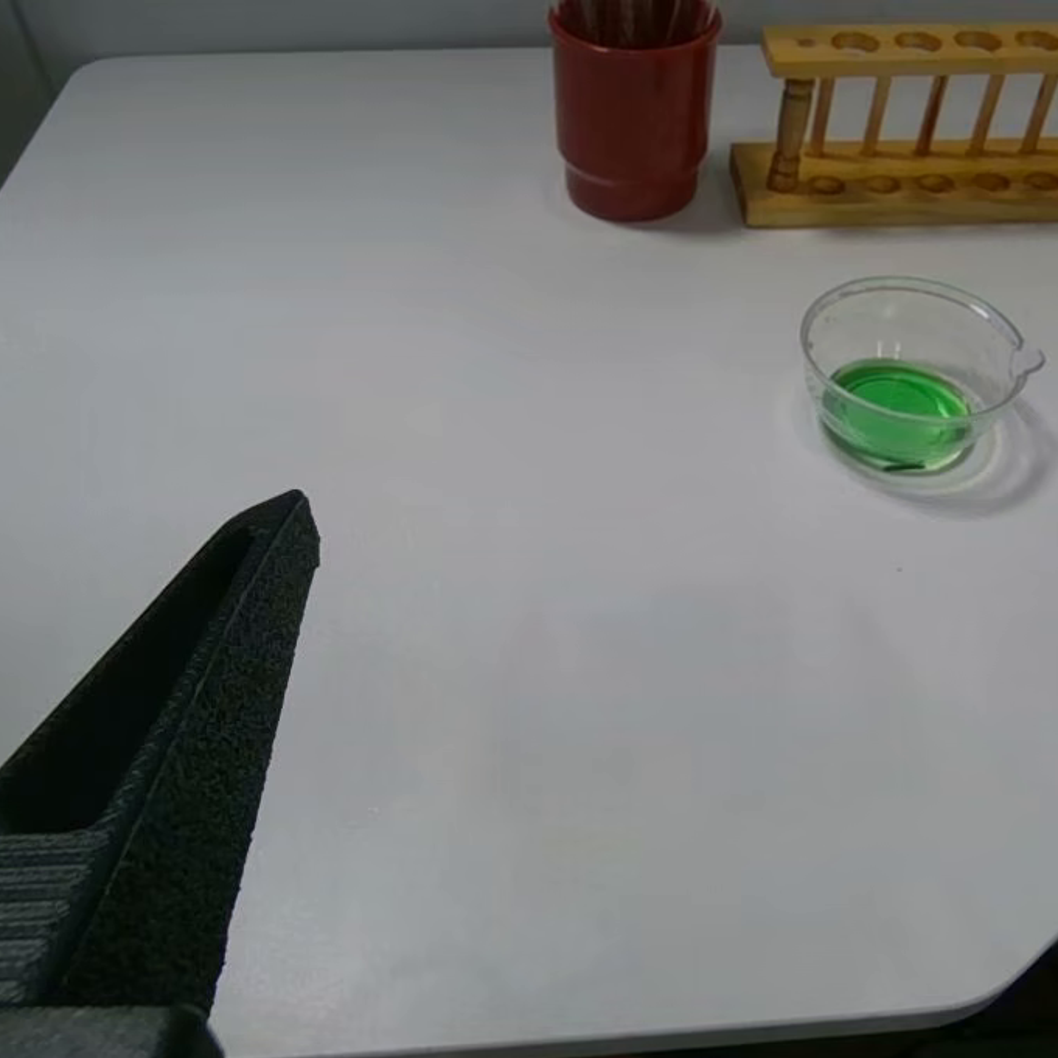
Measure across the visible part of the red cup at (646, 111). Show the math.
Actual span ≈ 7.4 cm
Edges: (555, 111), (709, 111)
Span in the image = 709 - 555 = 154 px
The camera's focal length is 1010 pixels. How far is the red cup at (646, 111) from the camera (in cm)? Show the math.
Distance from the camera = focal length × actual span / span in the image = 1010 × 7.4 / 154 = 48.5 cm
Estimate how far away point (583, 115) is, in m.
0.476
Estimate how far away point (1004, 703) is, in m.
0.330
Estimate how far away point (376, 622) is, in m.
0.347
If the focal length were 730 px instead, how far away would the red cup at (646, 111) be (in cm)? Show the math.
Distance from the camera = focal length × actual span / span in the image = 730 × 7.4 / 154 = 35.1 cm
